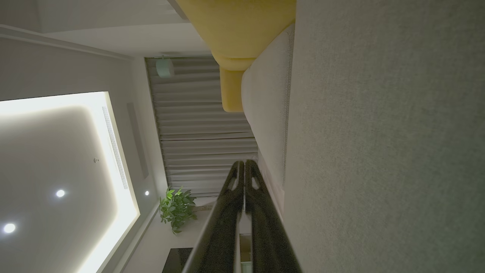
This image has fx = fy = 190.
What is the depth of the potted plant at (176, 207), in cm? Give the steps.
Real size ≈ 69.0 cm
Edge pixels: (161, 220), (191, 196)
Size in pixels = sqrt((191 - 161)^2 + (220 - 196)^2) = 38 px
Distance = focal length * real size / size in pixels = 190 * 69.0 / 38 = 345.0 cm
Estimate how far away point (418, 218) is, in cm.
11.7
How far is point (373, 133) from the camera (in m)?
0.149
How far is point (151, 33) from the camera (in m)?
1.817
